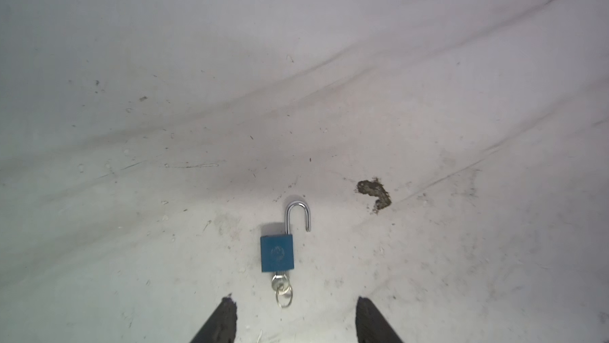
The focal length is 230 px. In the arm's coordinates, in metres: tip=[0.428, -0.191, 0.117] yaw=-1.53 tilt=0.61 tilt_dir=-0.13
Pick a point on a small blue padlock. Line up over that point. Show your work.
Small blue padlock: pixel (277, 253)
Spot straight below the gripper: (283, 270)
Offset right in the picture: about -0.005 m
Offset up in the picture: about 0.012 m
Picture right, in the arm's axes = (cos(yaw), sin(yaw)) = (cos(-1.53), sin(-1.53)) = (0.041, -0.999)
Picture up, in the arm's axes = (-sin(yaw), cos(yaw)) = (0.999, 0.041)
Move = offset right * picture right + offset up * picture up = -0.005 * (0.041, -0.999) + 0.012 * (0.999, 0.041) = (0.012, 0.005) m
New position = tip + move = (0.428, -0.191) + (0.012, 0.005) = (0.440, -0.186) m
Distance to move = sqrt(0.012^2 + 0.005^2) = 0.013 m
Lined up to begin with (within 0.02 m)? 0.013 < 0.02, so yes
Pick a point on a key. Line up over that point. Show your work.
Key: pixel (279, 281)
Spot straight below the gripper: (283, 270)
Offset right in the picture: about -0.002 m
Offset up in the picture: about -0.009 m
Picture right, in the arm's axes = (cos(yaw), sin(yaw)) = (cos(-1.53), sin(-1.53)) = (0.041, -0.999)
Picture up, in the arm's axes = (-sin(yaw), cos(yaw)) = (0.999, 0.041)
Move = offset right * picture right + offset up * picture up = -0.002 * (0.041, -0.999) + (-0.009) * (0.999, 0.041) = (-0.009, 0.002) m
New position = tip + move = (0.428, -0.191) + (-0.009, 0.002) = (0.419, -0.189) m
Distance to move = sqrt((-0.009)^2 + 0.002^2) = 0.009 m
Lined up to begin with (within 0.02 m)? 0.009 < 0.02, so yes
